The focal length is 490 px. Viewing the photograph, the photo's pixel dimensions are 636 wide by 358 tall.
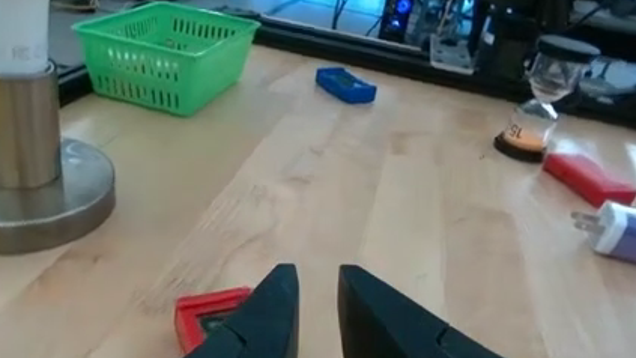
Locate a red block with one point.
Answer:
[214,325]

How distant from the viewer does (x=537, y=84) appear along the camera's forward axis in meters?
0.429

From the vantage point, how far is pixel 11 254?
220mm

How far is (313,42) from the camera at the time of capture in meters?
0.617

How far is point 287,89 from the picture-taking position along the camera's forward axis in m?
0.498

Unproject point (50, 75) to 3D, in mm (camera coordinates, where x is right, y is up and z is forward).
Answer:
(-129, 50, 224)

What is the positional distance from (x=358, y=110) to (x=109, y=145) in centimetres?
24.2

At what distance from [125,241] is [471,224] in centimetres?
21.7

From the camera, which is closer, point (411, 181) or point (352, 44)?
point (411, 181)

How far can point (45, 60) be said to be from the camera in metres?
0.224

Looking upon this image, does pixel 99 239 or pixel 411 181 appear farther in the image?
pixel 411 181

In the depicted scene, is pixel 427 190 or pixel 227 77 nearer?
pixel 427 190

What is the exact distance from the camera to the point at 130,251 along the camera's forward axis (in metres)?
0.241

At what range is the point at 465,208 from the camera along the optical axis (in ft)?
1.144

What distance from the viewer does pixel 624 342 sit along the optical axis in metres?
0.257

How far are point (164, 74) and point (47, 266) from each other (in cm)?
19.7

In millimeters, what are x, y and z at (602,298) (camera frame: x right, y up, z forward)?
(159, -67, 287)

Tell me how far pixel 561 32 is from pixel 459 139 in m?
0.212
